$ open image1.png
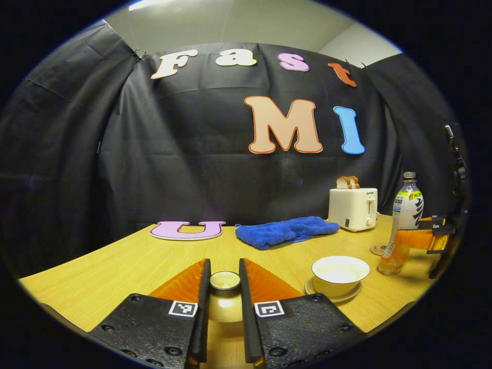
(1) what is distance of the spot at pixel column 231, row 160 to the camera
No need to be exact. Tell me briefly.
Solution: It's 74 centimetres away.
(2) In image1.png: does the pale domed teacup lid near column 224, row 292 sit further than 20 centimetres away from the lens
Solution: no
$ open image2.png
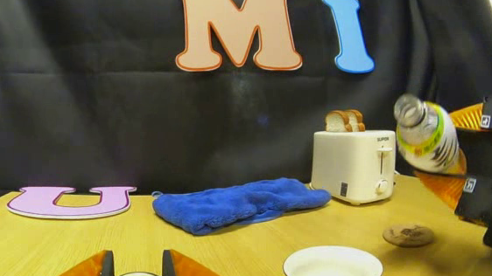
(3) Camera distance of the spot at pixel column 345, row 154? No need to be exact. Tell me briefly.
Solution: Maybe 63 centimetres.
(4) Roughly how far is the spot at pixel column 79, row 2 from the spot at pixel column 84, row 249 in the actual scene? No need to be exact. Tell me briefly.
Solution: About 74 centimetres.
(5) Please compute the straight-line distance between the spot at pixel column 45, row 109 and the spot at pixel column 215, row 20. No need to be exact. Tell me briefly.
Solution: Approximately 55 centimetres.
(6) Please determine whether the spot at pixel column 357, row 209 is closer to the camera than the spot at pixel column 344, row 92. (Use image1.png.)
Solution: yes
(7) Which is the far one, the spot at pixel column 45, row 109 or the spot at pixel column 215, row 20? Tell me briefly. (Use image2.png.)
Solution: the spot at pixel column 215, row 20
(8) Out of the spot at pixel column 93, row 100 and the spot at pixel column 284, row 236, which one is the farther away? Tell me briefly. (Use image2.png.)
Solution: I'd go with the spot at pixel column 93, row 100.
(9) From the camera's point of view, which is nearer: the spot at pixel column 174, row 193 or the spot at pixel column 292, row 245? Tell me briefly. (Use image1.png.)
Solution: The closer one is the spot at pixel column 292, row 245.
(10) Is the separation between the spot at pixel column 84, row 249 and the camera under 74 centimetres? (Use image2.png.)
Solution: yes
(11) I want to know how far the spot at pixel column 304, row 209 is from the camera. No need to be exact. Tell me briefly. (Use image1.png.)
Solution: The camera is 76 centimetres from the spot at pixel column 304, row 209.
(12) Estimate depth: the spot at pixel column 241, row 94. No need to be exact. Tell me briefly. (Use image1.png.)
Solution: Its depth is about 73 centimetres.
